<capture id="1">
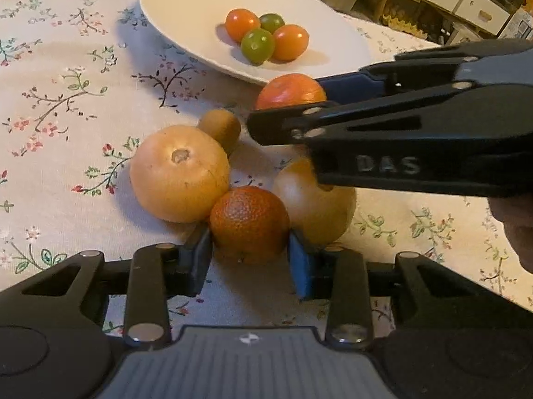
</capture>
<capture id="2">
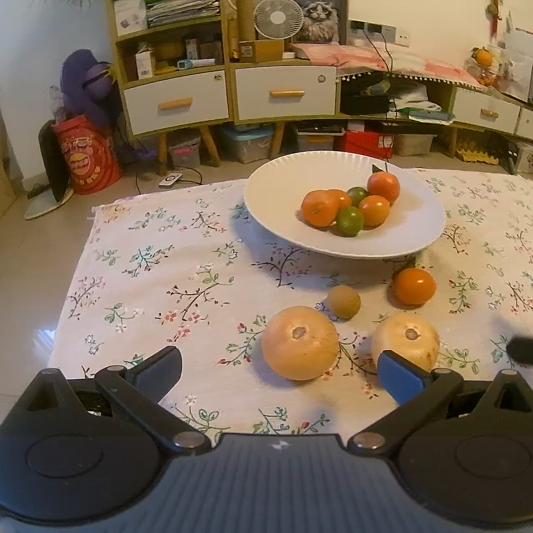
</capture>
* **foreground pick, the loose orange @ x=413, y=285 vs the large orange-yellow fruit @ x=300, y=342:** The large orange-yellow fruit.
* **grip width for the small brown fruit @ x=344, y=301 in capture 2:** 29 millimetres.
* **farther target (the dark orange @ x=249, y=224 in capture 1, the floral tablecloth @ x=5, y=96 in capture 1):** The floral tablecloth.
